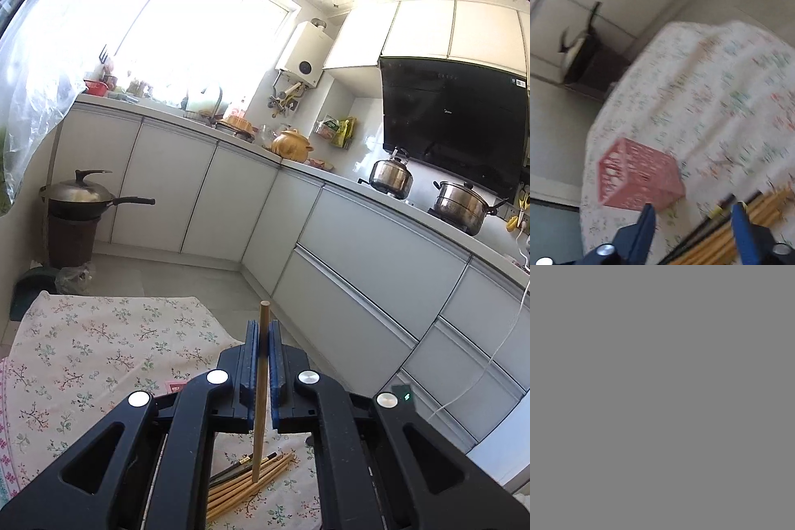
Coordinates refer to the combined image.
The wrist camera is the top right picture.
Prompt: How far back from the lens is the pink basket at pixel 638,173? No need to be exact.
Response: 25cm.

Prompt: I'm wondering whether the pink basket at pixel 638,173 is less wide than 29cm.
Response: Yes.

